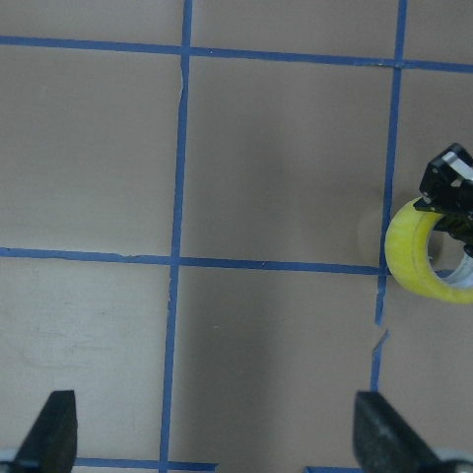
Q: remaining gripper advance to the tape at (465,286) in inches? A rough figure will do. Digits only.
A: 11
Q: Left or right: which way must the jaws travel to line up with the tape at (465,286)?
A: right
